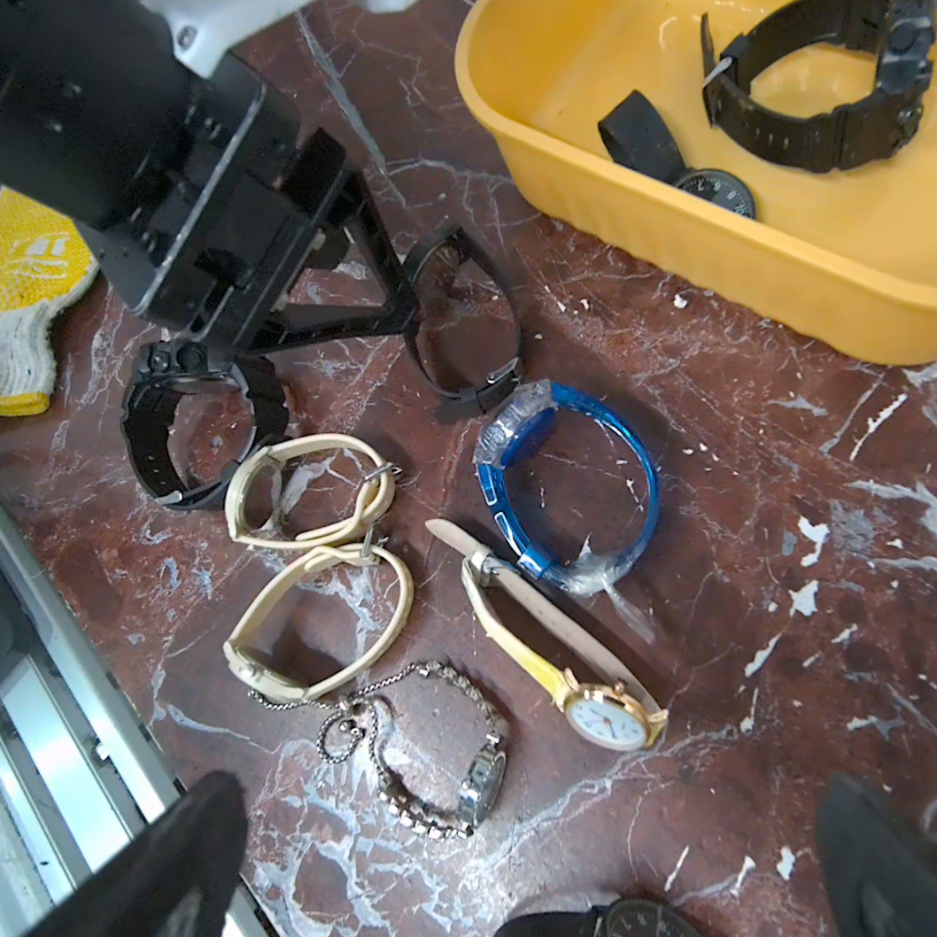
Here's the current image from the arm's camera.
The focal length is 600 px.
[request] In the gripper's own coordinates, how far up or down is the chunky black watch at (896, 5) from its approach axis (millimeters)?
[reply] up: 129
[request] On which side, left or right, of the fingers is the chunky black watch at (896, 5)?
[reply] right
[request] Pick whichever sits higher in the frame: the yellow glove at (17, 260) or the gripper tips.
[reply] the yellow glove at (17, 260)
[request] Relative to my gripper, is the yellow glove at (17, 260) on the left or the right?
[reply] left
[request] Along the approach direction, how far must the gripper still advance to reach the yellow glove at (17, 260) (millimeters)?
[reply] 315
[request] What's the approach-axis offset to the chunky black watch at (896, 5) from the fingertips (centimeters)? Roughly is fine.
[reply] 21
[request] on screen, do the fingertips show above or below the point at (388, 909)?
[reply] above
